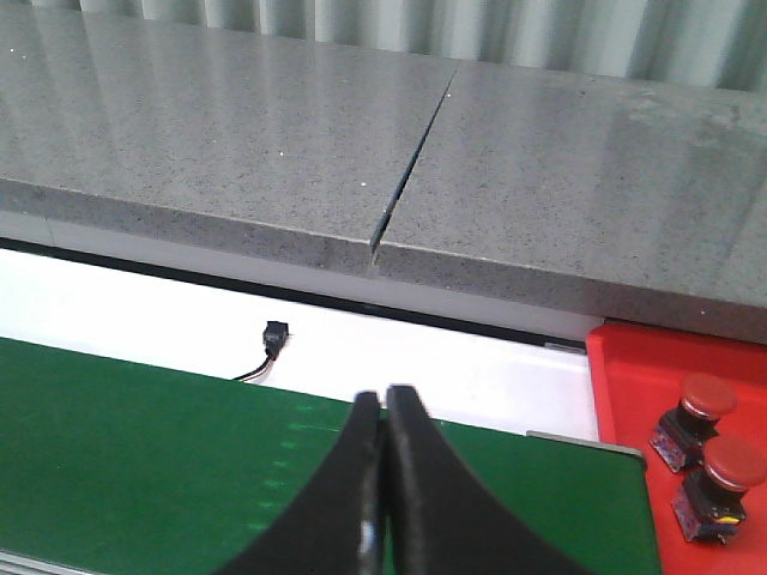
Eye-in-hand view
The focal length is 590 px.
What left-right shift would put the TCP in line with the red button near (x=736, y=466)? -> For the fingers to line up with the red button near (x=736, y=466), the hand should shift 22.2 cm to the right.
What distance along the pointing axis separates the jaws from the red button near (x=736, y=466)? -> Counting only the direction the gripper points, the red button near (x=736, y=466) is ahead of the jaw tips by 21.5 cm.
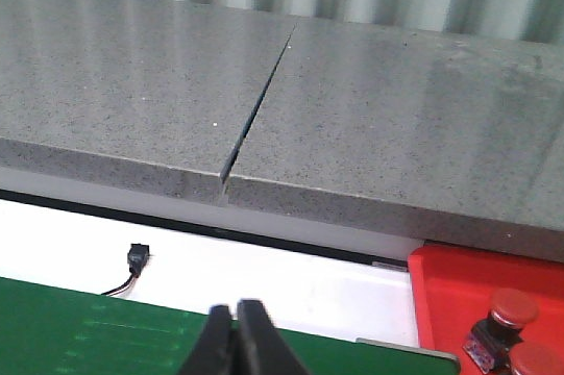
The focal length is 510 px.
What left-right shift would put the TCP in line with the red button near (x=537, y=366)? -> For the fingers to line up with the red button near (x=537, y=366), the hand should shift 22.1 cm to the right.
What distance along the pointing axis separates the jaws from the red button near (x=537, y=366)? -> Counting only the direction the gripper points, the red button near (x=537, y=366) is ahead of the jaw tips by 21.9 cm.
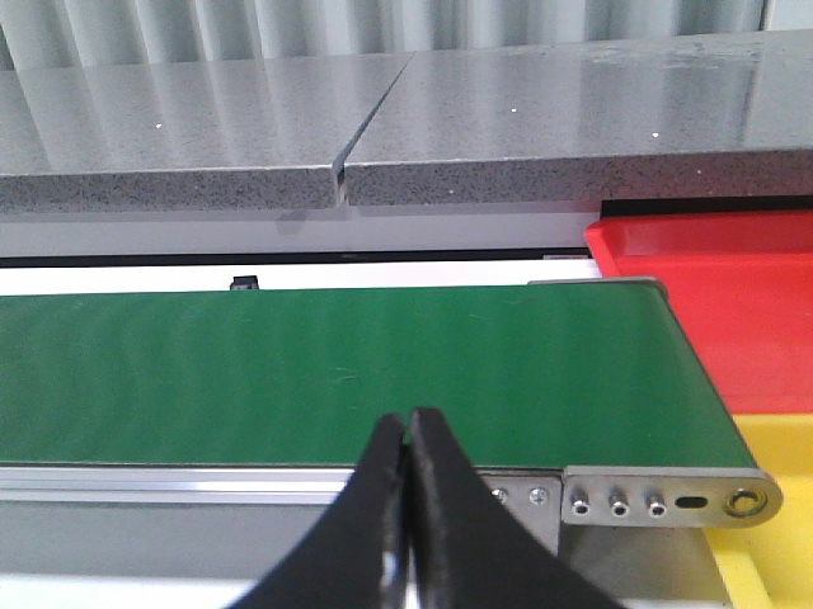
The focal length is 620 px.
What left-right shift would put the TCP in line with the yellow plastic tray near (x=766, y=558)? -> For the fingers to line up with the yellow plastic tray, the hand should shift 16.1 cm to the right.
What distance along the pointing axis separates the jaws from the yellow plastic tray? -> Counting only the direction the gripper points, the yellow plastic tray is ahead of the jaw tips by 12.7 cm.
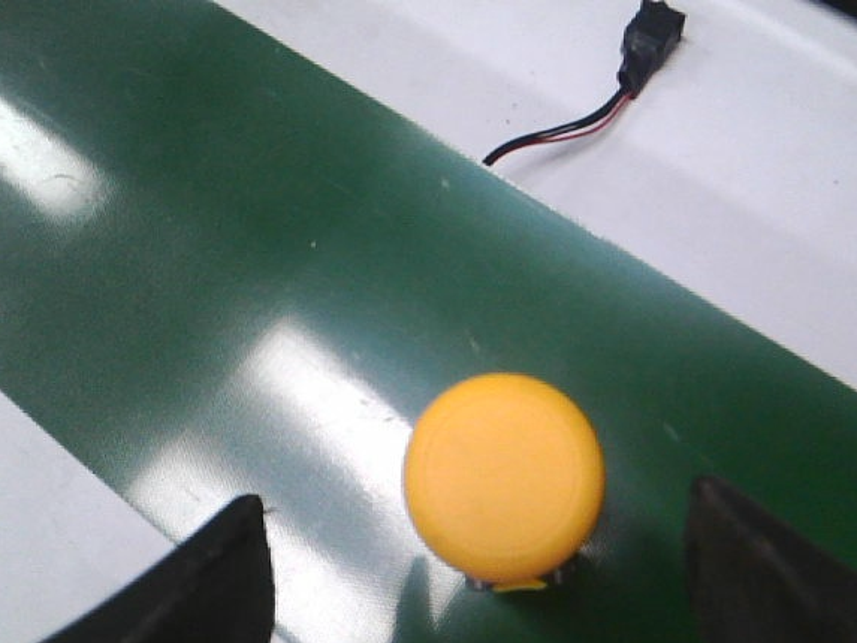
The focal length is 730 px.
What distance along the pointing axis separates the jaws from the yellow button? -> Counting only the direction the gripper points, the yellow button is ahead of the jaw tips by 1.4 cm.
